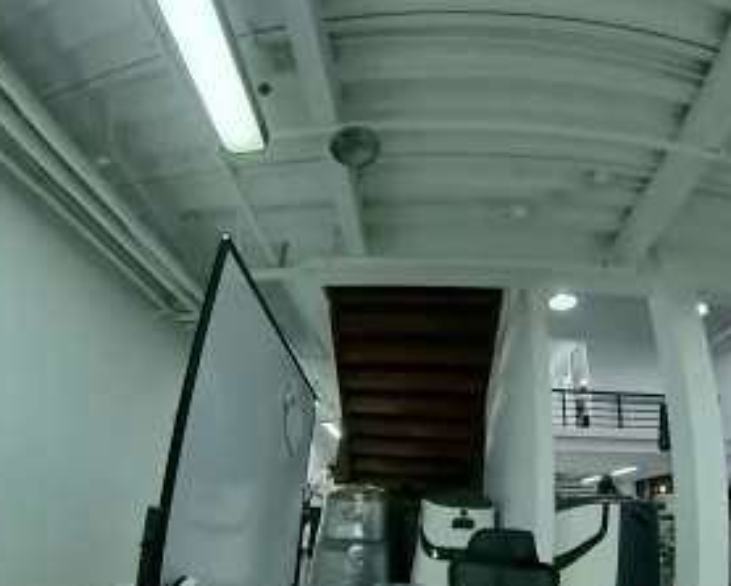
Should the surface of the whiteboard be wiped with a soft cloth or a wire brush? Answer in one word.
Cloth

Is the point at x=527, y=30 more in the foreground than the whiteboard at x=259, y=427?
No

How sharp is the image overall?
It is somewhat soft and grainy, with little fine detail.

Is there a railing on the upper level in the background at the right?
Yes, a dark railing.

